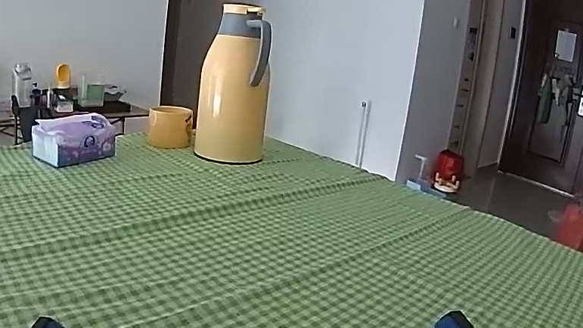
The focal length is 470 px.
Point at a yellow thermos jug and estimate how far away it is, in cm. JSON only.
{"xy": [231, 109], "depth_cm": 90.8}
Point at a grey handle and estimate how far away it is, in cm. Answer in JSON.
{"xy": [265, 28], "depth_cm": 87.4}
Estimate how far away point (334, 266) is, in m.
0.554
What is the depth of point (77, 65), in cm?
288.7
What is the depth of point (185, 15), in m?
4.708
